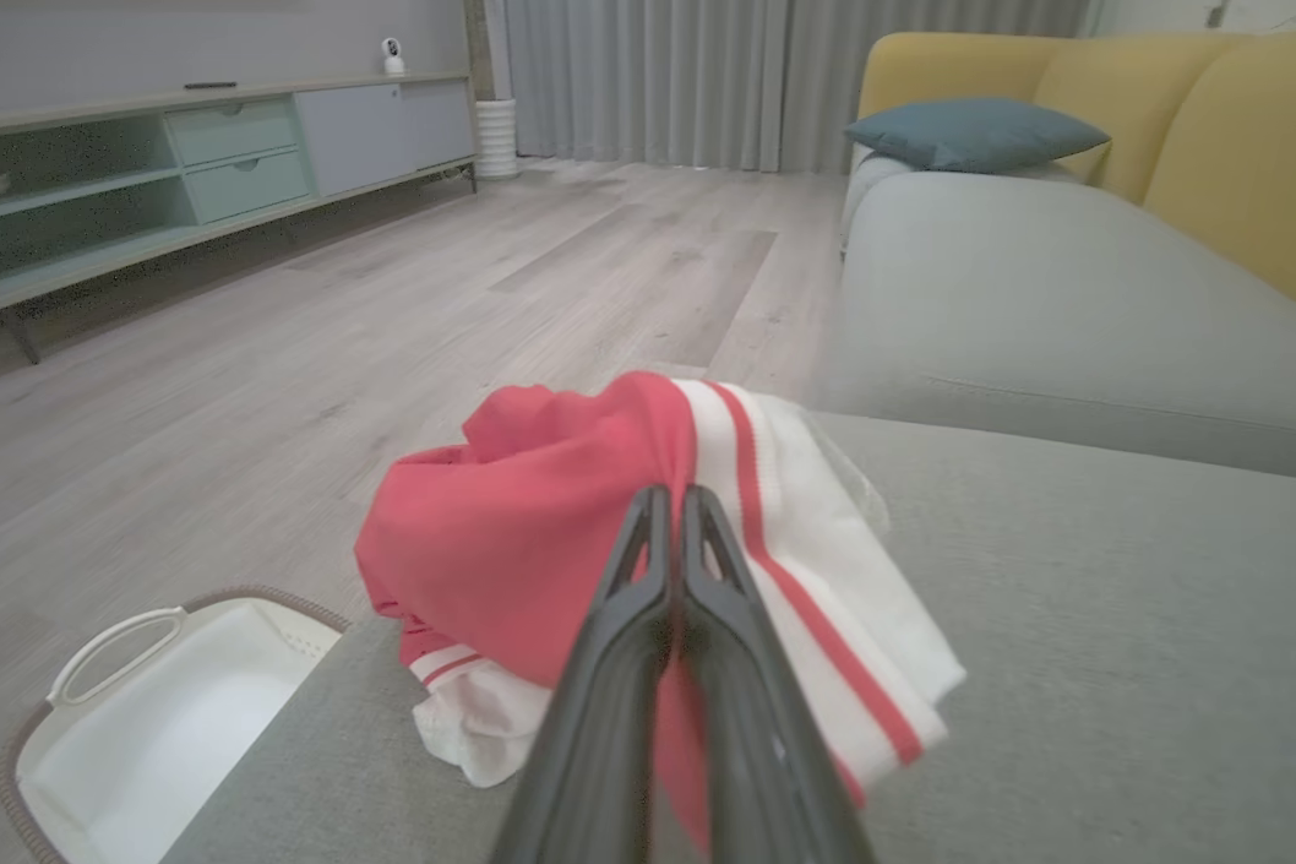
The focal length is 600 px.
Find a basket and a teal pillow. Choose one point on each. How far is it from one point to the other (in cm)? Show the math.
Basket: at (168, 694), depth ≈ 53.9 cm
Teal pillow: at (963, 134), depth ≈ 143.3 cm
Gap in the image plane ≈ 154.9 cm
Depth gap = 143.3 − 53.9 = 89.4 cm
Distance = √(gap in the image plane² + depth gap²) = √(154.9² + 89.4²) = 178.8 cm
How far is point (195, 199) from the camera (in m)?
1.620
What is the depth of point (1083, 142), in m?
1.445
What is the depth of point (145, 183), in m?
1.611
